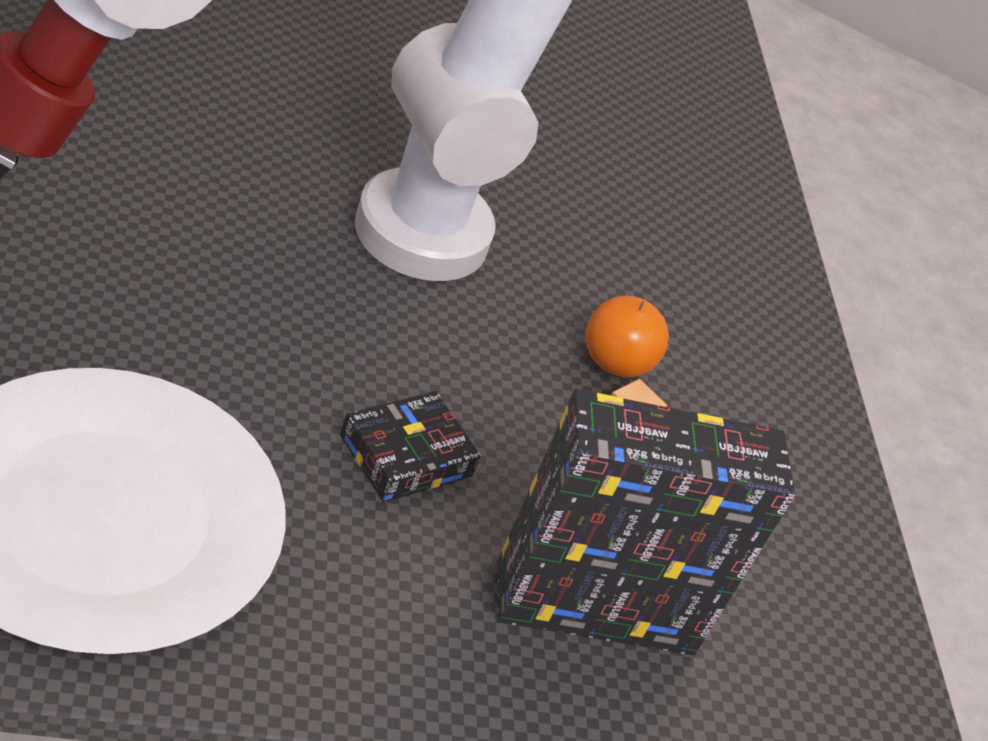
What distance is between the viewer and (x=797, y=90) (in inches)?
138.96

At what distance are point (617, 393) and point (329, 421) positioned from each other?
248 mm

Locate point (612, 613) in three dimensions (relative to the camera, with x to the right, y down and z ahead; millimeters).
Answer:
(88, 182, 1191)

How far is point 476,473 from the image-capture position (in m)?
1.300

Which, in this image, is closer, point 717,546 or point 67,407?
point 717,546

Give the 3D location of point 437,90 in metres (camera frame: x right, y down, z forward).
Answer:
(-0.047, -0.236, 1.341)

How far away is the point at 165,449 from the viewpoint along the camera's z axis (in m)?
1.222

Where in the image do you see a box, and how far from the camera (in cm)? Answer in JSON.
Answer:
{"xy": [409, 445], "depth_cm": 126.3}

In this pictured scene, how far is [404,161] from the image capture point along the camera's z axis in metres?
1.420

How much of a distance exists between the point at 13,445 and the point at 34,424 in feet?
0.082

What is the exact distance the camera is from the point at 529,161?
162.1 cm

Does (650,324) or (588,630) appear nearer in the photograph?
(588,630)

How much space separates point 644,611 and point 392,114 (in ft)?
2.119

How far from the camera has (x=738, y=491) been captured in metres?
1.094

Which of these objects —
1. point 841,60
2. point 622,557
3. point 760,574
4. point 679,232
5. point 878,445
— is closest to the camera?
point 622,557

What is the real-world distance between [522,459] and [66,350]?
0.379m

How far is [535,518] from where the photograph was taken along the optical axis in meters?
1.148

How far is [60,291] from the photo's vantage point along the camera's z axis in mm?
1314
